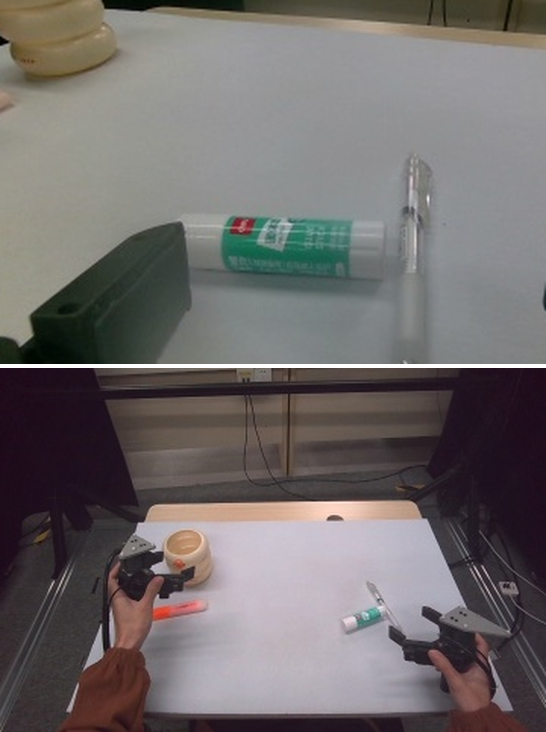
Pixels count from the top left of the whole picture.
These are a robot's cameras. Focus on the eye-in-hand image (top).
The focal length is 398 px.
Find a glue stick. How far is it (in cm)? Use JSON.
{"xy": [282, 243], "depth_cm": 17.0}
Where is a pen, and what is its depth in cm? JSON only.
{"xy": [413, 275], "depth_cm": 17.6}
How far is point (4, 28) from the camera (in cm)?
37.0
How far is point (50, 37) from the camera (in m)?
0.380
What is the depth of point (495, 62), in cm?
33.8
